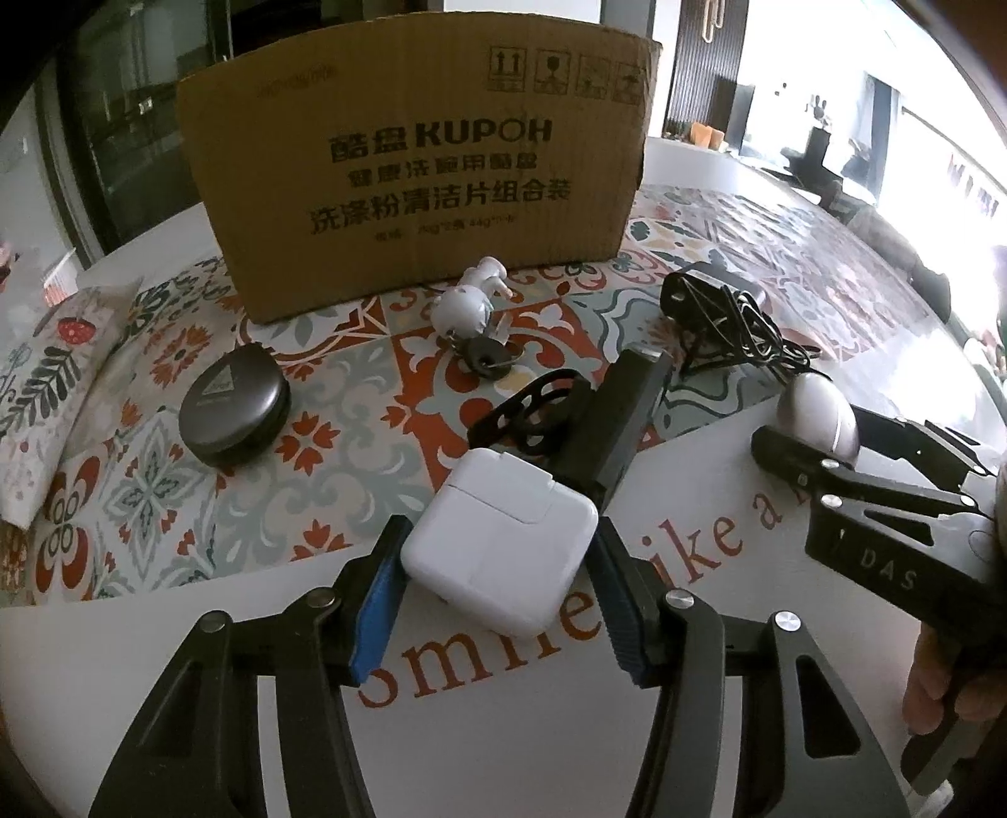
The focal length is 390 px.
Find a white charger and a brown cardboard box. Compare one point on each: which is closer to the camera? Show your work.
White charger: pixel (498, 543), depth ≈ 9.6 cm
Brown cardboard box: pixel (358, 160), depth ≈ 13.4 cm
Compare the depths: 9.6 < 13.4
Closer: white charger
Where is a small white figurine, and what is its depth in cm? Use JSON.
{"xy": [463, 311], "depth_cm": 16.1}
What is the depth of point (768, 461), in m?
0.133
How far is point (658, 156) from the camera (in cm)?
46.2
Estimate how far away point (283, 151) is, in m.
0.116
